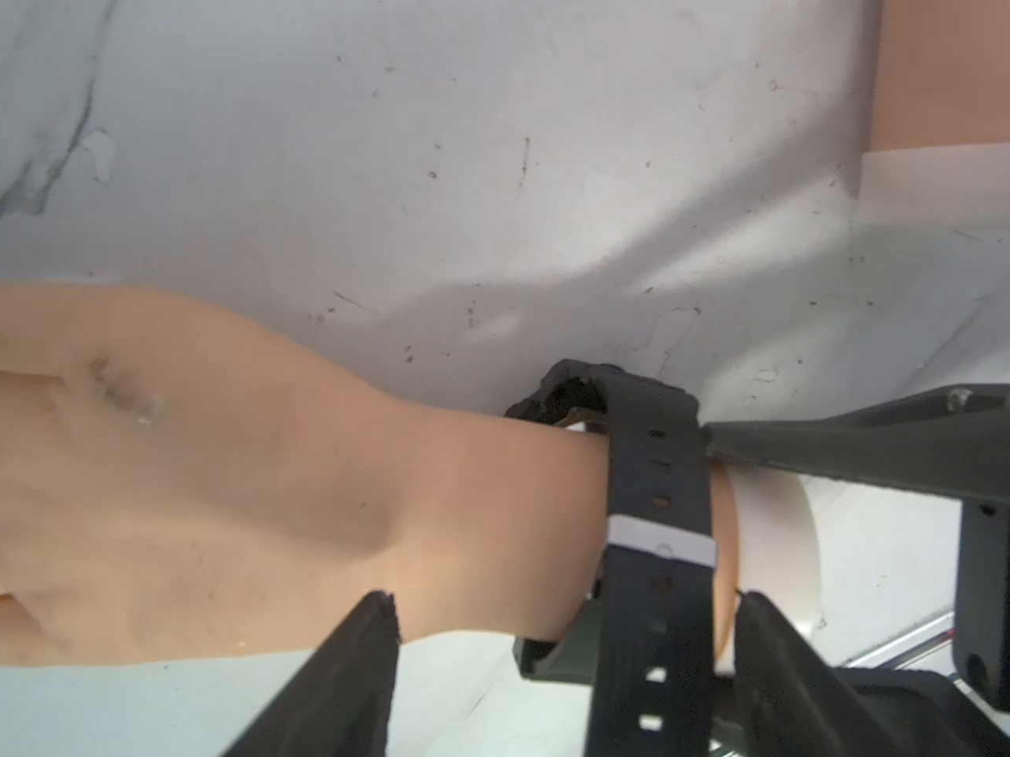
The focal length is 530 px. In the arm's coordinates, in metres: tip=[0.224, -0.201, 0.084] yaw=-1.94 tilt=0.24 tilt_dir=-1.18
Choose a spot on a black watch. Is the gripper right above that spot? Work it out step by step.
Black watch: at (638, 642)
Spot straight below the gripper: (572, 622)
Error right in the image ≈ 0.010 m
Error up in the image ≈ 0.001 m
Image right, in the arm's axes = (cos(yaw), sin(yaw)) = (cos(-1.94), sin(-1.94)) = (-0.361, -0.933)
Image up, in the arm's axes = (-sin(yaw), cos(yaw)) = (0.933, -0.361)
Move = error right × image right + error up × image up = 0.010 × (-0.361, -0.933) + 0.001 × (0.933, -0.361) = (-0.003, -0.010) m
New position = tip + move = (0.224, -0.201) + (-0.003, -0.010) = (0.221, -0.211) m
Length of the move = √((-0.003)² + (-0.010)²) = 0.010 m
Lined up (within 0.02 m)? 0.010 < 0.02, so yes
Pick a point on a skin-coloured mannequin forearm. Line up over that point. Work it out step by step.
Skin-coloured mannequin forearm: at (189, 482)
Spot straight below the gripper: (572, 622)
Error right in the image ≈ -0.071 m
Error up in the image ≈ 0.018 m
Image right, in the arm's axes = (cos(yaw), sin(yaw)) = (cos(-1.94), sin(-1.94)) = (-0.361, -0.933)
Image up, in the arm's axes = (-sin(yaw), cos(yaw)) = (0.933, -0.361)
Move = error right × image right + error up × image up = -0.071 × (-0.361, -0.933) + 0.018 × (0.933, -0.361) = (0.042, 0.060) m
New position = tip + move = (0.224, -0.201) + (0.042, 0.060) = (0.266, -0.141) m
Length of the move = √(0.042² + 0.060²) = 0.073 m
Lined up before the move (within 0.02 m)? 0.073 ≥ 0.02, so no
